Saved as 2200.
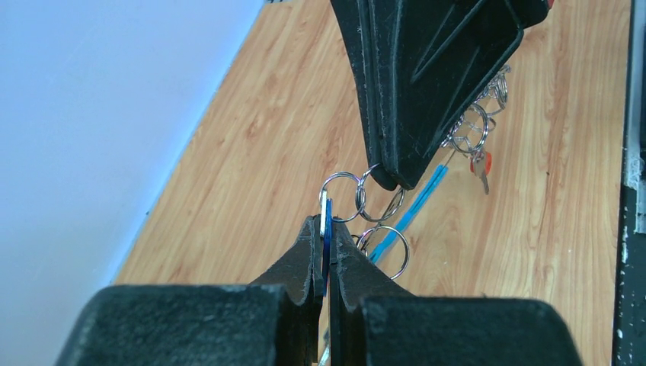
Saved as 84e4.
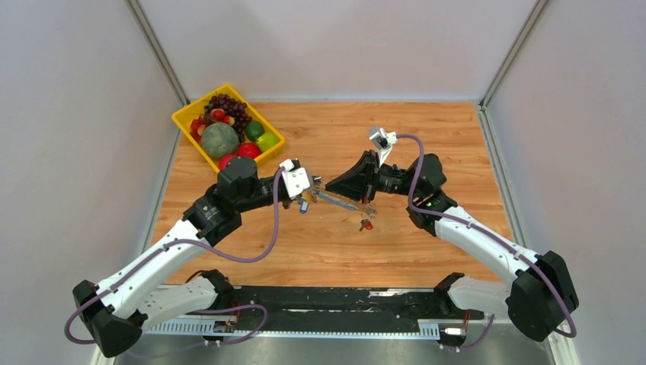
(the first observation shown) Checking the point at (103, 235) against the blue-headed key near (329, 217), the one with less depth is the blue-headed key near (329, 217).
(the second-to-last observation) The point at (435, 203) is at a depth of 17 in.
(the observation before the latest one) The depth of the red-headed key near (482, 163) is 17 in.
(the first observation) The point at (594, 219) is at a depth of 14 in.
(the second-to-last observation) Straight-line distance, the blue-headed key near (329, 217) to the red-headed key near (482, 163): 14 in.
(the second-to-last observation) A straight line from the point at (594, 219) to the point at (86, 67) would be 30 in long.
